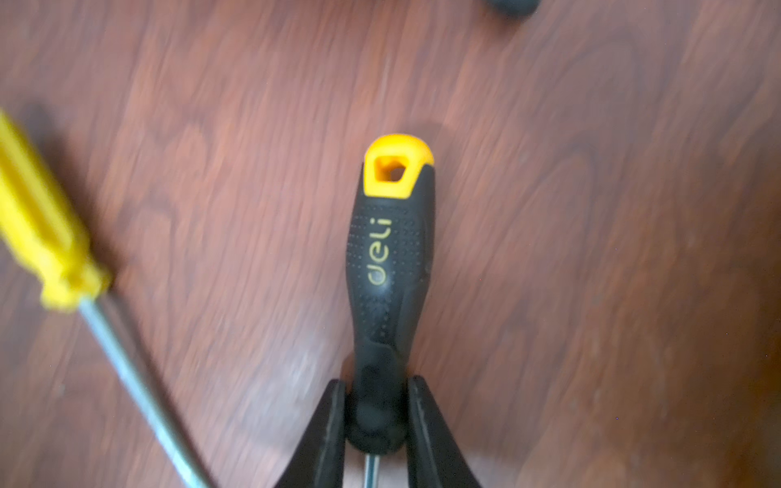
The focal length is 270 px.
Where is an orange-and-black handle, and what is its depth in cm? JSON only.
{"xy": [391, 226], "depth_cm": 7.7}
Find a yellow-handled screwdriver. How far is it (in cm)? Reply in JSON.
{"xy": [53, 260], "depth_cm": 9.0}
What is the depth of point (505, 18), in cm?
9.4
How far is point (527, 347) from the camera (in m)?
0.094
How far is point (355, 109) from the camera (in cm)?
9.6
